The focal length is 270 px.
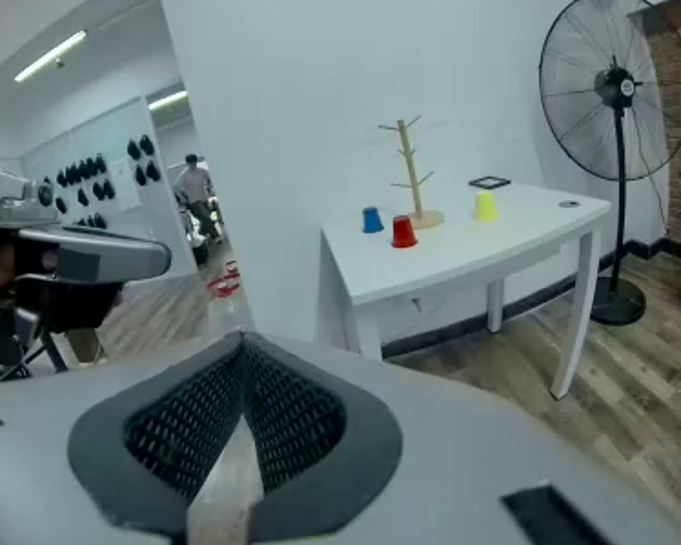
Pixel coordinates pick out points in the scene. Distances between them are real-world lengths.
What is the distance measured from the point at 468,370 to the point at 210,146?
5.048ft

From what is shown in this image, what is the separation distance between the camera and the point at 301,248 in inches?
47.55

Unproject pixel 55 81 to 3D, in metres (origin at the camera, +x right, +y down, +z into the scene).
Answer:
(-3.289, -2.188, 1.555)

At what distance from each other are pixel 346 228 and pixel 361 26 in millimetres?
848

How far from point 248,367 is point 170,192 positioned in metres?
3.313

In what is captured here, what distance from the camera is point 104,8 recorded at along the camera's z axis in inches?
23.52

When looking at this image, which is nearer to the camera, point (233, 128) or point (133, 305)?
point (233, 128)

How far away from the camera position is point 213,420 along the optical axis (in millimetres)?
92

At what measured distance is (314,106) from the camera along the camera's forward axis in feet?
3.228

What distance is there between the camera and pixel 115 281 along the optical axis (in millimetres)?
146

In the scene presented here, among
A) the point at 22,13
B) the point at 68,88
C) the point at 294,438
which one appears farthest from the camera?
the point at 68,88

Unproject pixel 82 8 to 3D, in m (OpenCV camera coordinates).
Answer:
(-1.135, -1.229, 0.514)

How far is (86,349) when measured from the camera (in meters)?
1.331

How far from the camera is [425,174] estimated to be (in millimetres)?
1177

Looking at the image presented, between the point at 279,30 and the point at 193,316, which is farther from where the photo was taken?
the point at 193,316

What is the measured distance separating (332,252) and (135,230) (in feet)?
10.214

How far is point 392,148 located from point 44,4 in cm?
192.4

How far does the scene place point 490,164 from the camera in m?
1.218

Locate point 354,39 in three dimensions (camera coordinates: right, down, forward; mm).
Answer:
(123, -926, 903)

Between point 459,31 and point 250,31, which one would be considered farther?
point 459,31

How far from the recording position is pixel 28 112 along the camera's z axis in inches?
63.39

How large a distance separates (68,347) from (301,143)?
2000 millimetres

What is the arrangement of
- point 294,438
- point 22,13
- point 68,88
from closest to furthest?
1. point 294,438
2. point 22,13
3. point 68,88
